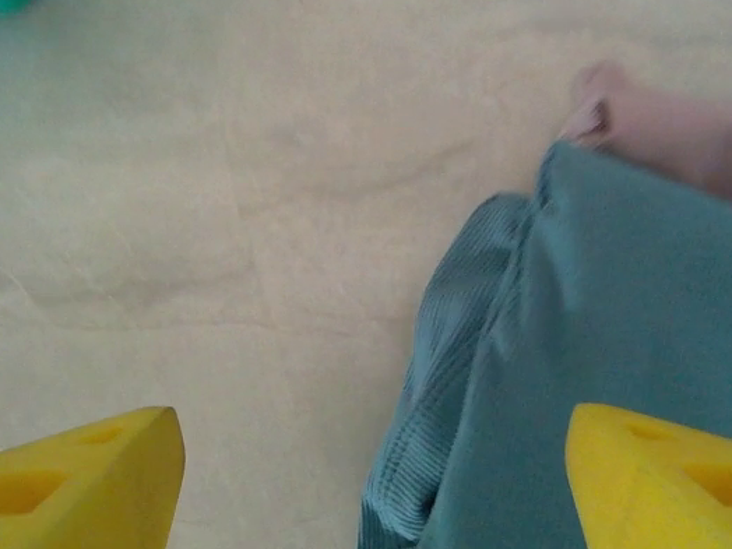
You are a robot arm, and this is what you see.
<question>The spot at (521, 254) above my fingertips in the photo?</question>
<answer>Yes.</answer>
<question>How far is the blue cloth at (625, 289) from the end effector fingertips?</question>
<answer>About 9.1cm.</answer>
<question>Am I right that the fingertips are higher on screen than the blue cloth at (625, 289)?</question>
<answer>No.</answer>
